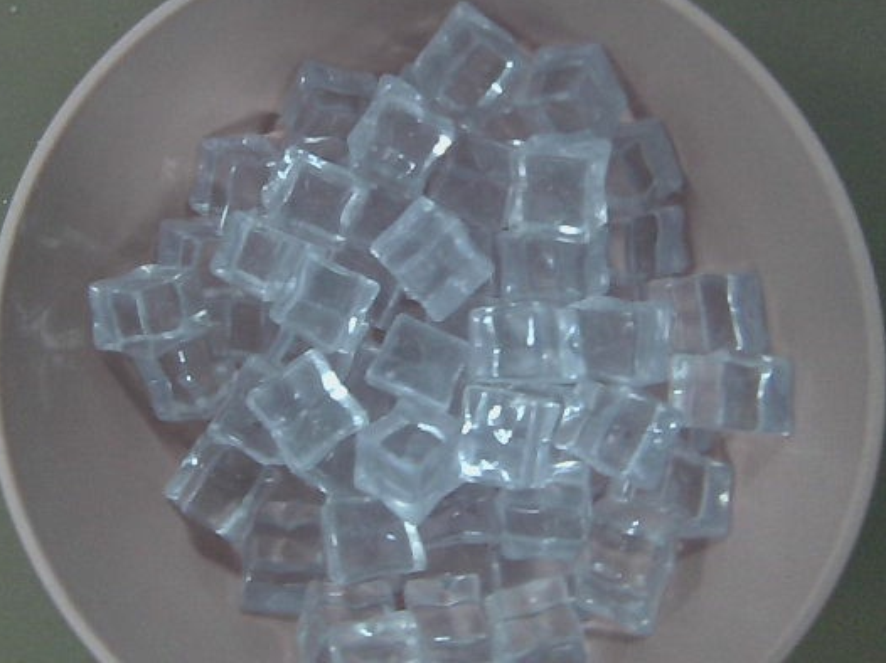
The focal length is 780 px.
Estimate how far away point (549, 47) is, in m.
0.208
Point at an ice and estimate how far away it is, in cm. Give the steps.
Pixel: (725, 392)
Edge pixels: (729, 430), (734, 355)
Size in pixels = sqrt((734 - 729)**2 + (430 - 355)**2) = 75 px
Actual size ~ 1.9 cm
Depth = focal length * actual size / size in pixels = 780 * 1.9 / 75 = 19.8 cm
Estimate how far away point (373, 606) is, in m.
0.209
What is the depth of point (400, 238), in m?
0.213
